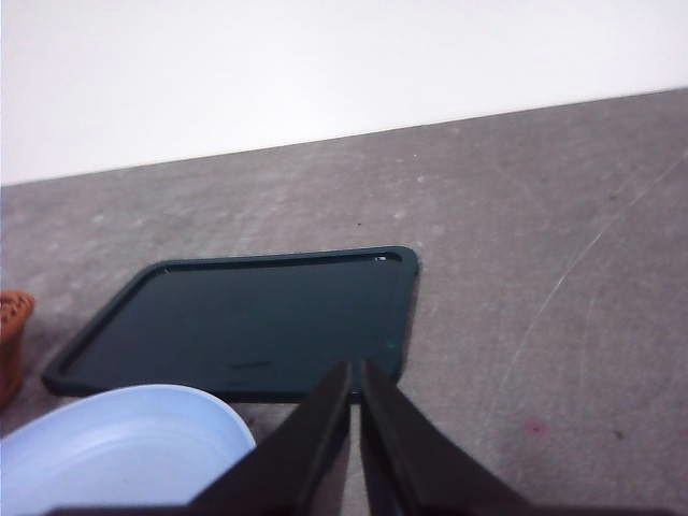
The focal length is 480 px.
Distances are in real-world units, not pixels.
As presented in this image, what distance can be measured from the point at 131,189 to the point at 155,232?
193 mm

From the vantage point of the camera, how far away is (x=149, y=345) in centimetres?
36.2

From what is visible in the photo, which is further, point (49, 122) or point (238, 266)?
point (49, 122)

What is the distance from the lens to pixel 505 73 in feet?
2.11

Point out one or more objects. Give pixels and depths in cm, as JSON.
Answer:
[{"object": "flat black tray", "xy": [248, 324], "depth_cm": 35.8}]

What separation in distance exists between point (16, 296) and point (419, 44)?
21.09 inches

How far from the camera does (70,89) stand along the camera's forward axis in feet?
2.46

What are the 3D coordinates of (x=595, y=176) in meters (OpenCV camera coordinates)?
(0.228, -0.076, 0.461)

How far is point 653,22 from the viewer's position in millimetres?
586

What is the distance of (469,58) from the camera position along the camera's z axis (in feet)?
2.10

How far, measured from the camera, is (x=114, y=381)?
33.8 cm

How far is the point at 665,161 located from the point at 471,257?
0.757 feet

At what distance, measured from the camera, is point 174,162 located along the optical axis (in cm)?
78.2

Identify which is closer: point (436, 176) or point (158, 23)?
point (436, 176)

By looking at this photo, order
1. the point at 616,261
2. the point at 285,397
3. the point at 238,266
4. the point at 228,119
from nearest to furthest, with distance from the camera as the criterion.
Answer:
the point at 285,397, the point at 616,261, the point at 238,266, the point at 228,119

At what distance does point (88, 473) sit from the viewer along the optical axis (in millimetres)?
282

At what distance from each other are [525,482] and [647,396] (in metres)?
0.08

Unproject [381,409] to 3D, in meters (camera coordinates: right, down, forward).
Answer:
(0.005, 0.030, 0.095)
